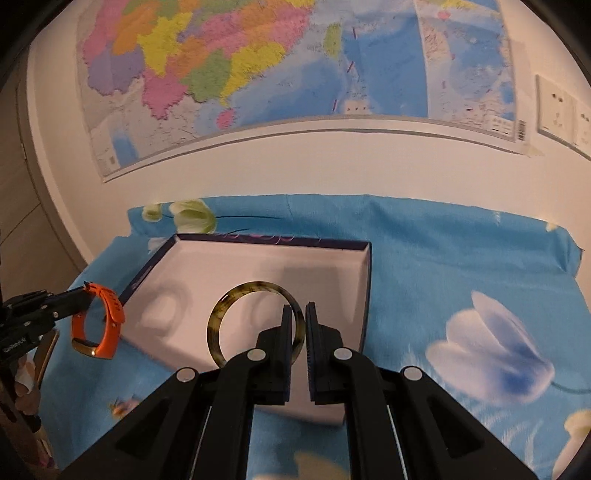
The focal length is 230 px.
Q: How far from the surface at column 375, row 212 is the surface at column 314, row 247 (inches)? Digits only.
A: 3.9
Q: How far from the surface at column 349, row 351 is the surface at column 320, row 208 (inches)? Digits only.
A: 9.9
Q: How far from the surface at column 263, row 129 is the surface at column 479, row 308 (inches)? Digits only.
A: 13.6
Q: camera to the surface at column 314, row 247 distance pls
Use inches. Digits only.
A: 10.5
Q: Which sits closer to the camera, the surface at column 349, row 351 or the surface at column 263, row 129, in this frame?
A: surface at column 349, row 351
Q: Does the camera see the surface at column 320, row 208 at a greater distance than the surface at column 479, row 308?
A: Yep.
